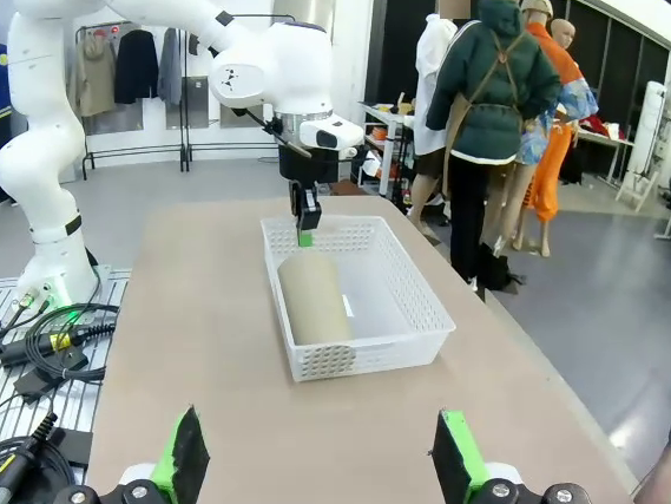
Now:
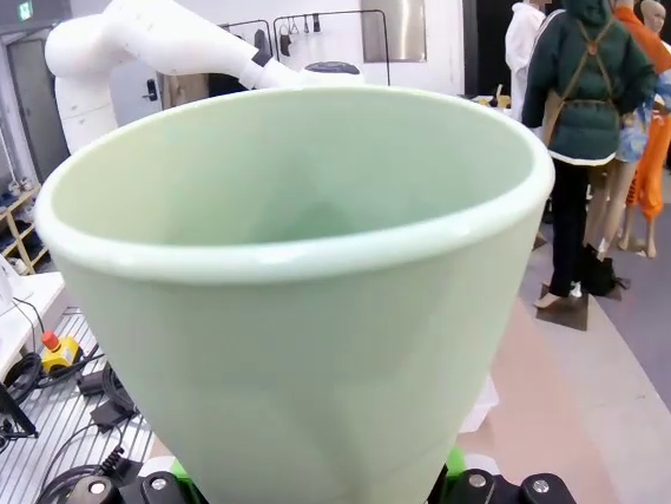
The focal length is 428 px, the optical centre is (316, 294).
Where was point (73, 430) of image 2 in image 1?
out of view
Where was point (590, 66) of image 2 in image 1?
[499, 73]
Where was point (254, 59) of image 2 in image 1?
[217, 18]
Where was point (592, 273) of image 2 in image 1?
[488, 269]
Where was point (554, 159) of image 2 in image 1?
[455, 161]
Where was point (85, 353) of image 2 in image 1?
[3, 324]
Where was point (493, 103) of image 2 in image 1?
[394, 110]
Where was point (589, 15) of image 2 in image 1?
[503, 27]
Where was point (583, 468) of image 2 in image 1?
[534, 392]
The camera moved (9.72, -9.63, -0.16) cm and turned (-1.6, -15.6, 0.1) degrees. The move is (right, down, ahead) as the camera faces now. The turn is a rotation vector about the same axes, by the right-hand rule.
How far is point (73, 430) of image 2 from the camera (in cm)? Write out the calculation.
Match in image 1: out of view, so can't triangulate
Depth ≈ 73.3 cm
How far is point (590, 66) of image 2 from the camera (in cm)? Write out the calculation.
Match in image 1: (499, 73)
Lens distortion: too large to triangulate
Depth ≈ 126.8 cm
